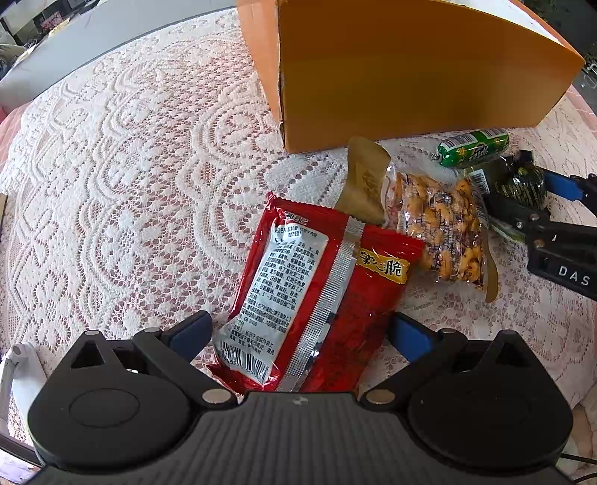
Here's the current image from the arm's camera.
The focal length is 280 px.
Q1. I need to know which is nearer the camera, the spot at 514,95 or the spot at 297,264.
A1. the spot at 297,264

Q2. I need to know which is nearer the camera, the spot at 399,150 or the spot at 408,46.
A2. the spot at 408,46

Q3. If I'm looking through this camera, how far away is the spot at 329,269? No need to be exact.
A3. 125 mm

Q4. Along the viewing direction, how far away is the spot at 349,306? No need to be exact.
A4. 121 mm

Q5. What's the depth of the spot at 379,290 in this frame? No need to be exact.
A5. 126 mm

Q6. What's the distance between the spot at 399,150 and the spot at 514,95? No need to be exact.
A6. 120 mm

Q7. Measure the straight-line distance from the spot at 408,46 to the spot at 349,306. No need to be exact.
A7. 133 mm

